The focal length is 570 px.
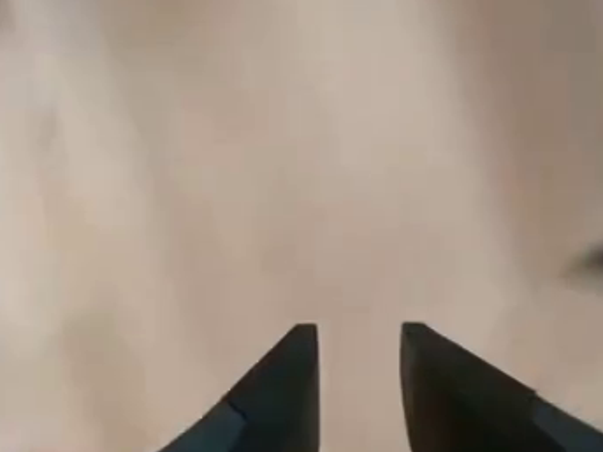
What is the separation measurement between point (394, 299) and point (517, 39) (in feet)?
0.54

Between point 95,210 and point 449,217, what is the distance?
22.3cm

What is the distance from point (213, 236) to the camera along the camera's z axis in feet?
1.17

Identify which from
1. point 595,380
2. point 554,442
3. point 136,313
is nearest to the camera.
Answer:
point 554,442

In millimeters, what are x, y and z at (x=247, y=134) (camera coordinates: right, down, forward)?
(-33, -56, 352)

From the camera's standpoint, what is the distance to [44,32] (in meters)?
0.38

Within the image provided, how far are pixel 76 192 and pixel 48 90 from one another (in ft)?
0.23

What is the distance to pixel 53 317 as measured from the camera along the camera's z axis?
0.37 m

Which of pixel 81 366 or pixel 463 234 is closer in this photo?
pixel 463 234

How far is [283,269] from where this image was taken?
1.138 feet

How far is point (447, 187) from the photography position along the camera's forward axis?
0.33 metres

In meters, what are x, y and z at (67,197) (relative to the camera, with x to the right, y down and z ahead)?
(-0.152, -0.018, 0.373)

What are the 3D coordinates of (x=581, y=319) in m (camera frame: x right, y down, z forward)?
(0.160, 0.053, 0.317)

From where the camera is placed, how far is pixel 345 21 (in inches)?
13.44

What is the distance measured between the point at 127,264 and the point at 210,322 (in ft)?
0.22

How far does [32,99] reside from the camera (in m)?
0.38

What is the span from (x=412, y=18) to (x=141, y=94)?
17.2 cm

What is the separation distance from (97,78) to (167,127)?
0.189 ft

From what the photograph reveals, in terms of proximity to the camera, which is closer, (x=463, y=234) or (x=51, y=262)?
(x=463, y=234)

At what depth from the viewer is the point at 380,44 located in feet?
1.11

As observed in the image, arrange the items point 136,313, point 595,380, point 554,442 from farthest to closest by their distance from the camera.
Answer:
point 136,313 → point 595,380 → point 554,442

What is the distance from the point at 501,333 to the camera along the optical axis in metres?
0.32

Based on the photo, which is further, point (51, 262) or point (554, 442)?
point (51, 262)
